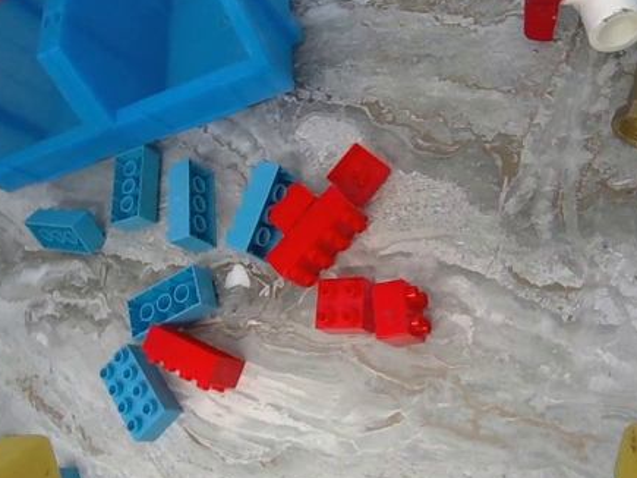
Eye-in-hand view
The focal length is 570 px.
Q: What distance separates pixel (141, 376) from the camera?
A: 400 millimeters
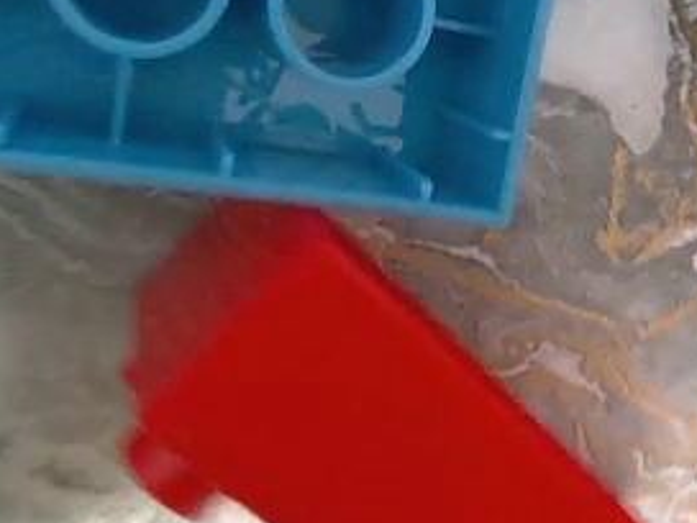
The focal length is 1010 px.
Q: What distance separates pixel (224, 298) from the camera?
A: 89 millimeters
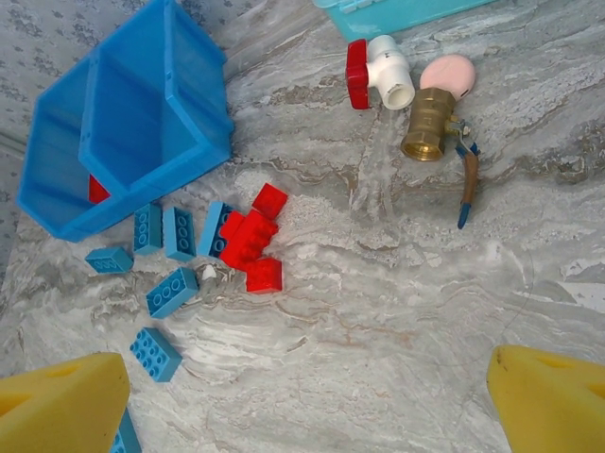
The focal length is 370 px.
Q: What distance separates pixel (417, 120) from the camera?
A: 325 millimeters
